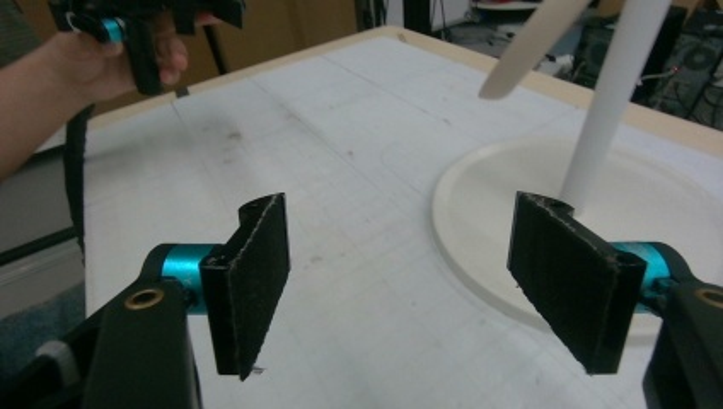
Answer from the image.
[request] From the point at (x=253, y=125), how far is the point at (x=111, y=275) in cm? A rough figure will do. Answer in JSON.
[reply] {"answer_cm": 24}
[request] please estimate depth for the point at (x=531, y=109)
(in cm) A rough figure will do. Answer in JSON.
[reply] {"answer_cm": 43}
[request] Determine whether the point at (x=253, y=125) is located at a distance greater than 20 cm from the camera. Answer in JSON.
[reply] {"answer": true}
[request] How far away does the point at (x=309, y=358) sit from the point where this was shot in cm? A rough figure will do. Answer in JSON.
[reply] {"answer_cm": 23}
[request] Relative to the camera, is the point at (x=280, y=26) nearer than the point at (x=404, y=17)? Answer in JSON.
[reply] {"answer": false}
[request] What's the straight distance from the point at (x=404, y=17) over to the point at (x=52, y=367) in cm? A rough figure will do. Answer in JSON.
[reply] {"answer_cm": 179}
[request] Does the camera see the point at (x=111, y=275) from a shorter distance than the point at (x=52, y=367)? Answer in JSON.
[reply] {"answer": false}
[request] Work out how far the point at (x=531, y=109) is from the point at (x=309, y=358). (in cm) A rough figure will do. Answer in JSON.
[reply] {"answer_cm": 36}
